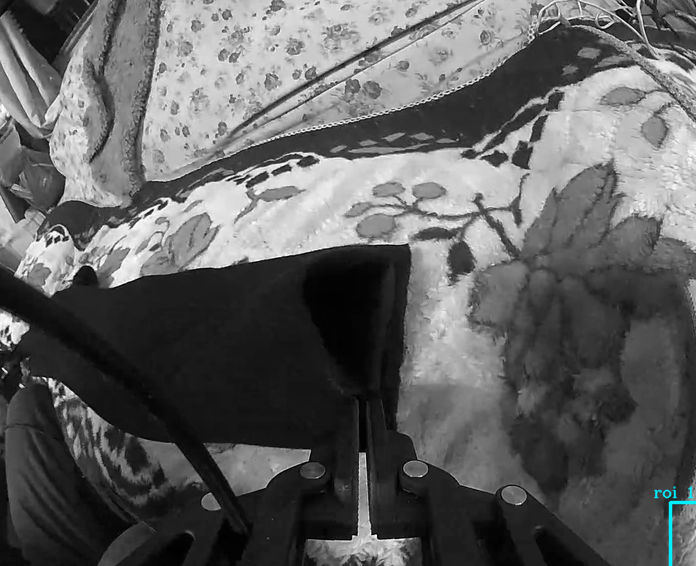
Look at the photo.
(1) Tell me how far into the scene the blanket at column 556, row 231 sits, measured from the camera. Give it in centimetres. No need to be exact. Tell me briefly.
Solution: I'd estimate 16 centimetres.
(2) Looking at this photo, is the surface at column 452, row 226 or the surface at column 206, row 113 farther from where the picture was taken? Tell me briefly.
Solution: That's the surface at column 206, row 113.
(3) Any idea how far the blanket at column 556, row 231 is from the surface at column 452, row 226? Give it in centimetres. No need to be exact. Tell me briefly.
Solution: Looks like 7 centimetres.
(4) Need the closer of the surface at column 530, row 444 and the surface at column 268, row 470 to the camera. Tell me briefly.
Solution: That's the surface at column 530, row 444.
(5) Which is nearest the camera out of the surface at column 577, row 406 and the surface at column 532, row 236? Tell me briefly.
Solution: The surface at column 577, row 406 is nearer.
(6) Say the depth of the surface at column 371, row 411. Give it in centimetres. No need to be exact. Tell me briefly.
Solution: 10 centimetres, roughly.
